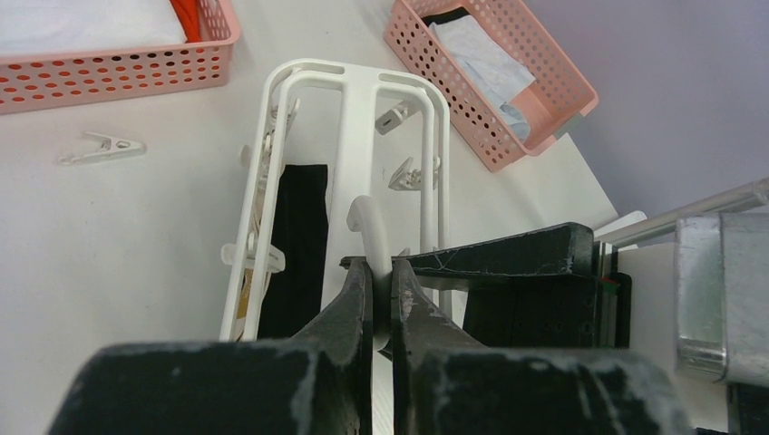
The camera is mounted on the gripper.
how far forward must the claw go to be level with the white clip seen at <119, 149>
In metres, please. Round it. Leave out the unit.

0.23

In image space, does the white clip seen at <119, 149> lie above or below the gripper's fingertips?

above

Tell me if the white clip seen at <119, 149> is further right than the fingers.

no

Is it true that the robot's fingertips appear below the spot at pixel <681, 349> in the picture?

no

